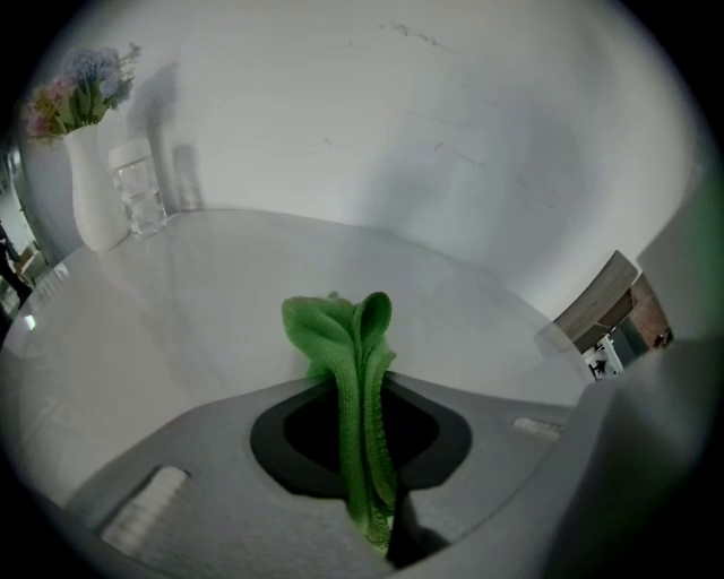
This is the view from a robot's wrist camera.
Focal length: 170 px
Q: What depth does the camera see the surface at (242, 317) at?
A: The surface at (242, 317) sits about 0.128 m away.
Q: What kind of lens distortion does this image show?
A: Strong fisheye distortion
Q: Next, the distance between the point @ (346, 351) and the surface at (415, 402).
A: Approximately 0.047 m.
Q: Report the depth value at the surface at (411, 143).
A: Roughly 0.195 m from the viewpoint.
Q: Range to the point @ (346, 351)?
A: Maybe 0.097 m.
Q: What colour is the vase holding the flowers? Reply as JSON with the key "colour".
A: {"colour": "white"}
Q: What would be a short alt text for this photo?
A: Fisheye gripper view of a white tabletop
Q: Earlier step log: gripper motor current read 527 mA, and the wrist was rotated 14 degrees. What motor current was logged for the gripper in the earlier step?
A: The gripper motor current was logged as 527 mA.
